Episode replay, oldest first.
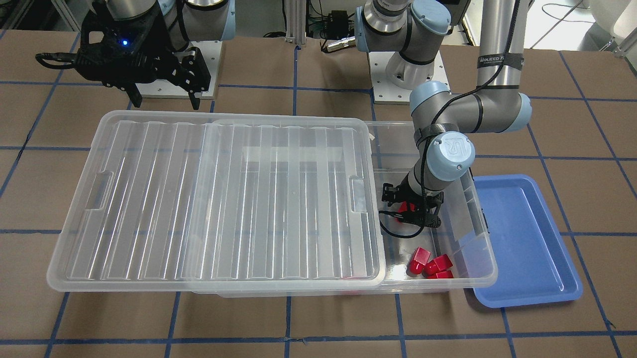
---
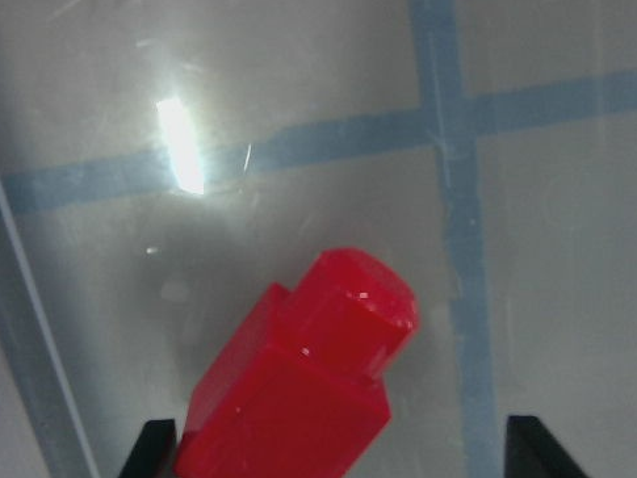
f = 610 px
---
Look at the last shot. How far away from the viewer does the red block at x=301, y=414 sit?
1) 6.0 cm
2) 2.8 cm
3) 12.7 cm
3

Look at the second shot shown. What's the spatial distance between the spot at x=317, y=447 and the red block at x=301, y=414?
0.8 cm

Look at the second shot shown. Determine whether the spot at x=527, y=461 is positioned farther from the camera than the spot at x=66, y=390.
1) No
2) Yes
1

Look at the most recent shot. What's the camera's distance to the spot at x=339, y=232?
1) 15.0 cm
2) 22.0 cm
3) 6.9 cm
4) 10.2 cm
1

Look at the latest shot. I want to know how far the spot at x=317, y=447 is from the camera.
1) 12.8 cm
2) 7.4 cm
1

